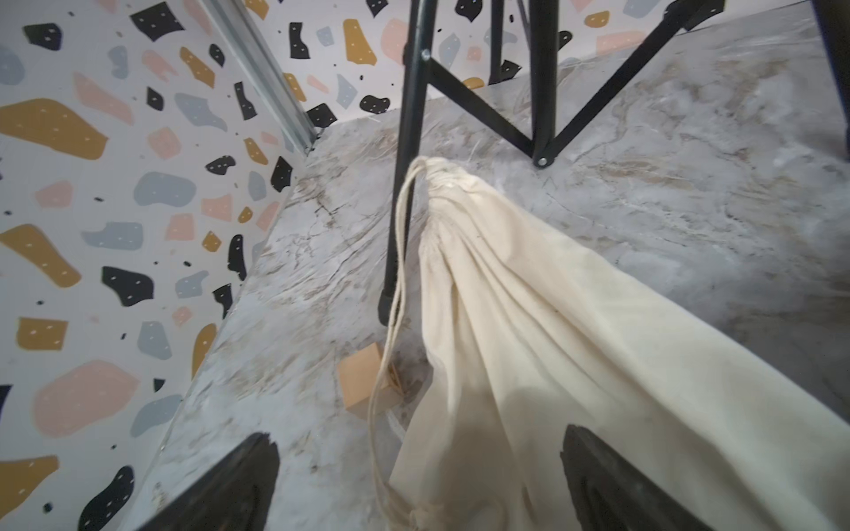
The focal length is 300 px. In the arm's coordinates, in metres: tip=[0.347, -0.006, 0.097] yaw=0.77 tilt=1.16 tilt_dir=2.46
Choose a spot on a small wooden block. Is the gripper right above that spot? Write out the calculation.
Small wooden block: at (358, 367)
Going straight down, the gripper lands at: (464, 480)
Gap right in the picture ≈ -0.057 m
Gap up in the picture ≈ 0.056 m
Picture right, in the arm's axes = (cos(yaw), sin(yaw)) = (cos(0.77), sin(0.77)) = (0.718, 0.696)
Picture up, in the arm's axes = (-sin(yaw), cos(yaw)) = (-0.696, 0.718)
Move = gap right · picture right + gap up · picture up = -0.057 · (0.718, 0.696) + 0.056 · (-0.696, 0.718) = (-0.080, 0.001) m
Goal = tip + move = (0.347, -0.006) + (-0.080, 0.001) = (0.267, -0.005) m
Distance to move = √((-0.080)² + 0.001²) = 0.080 m
Lined up (within 0.02 m)? 0.080 ≥ 0.02, so no
